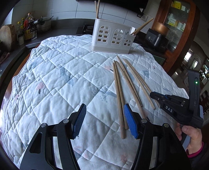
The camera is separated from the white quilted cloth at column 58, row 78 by 18.9 centimeters.
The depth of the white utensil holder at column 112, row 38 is 29.3 centimeters.
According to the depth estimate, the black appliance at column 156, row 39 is 70.5 centimeters from the camera.
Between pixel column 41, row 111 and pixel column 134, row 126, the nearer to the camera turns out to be pixel column 134, row 126.
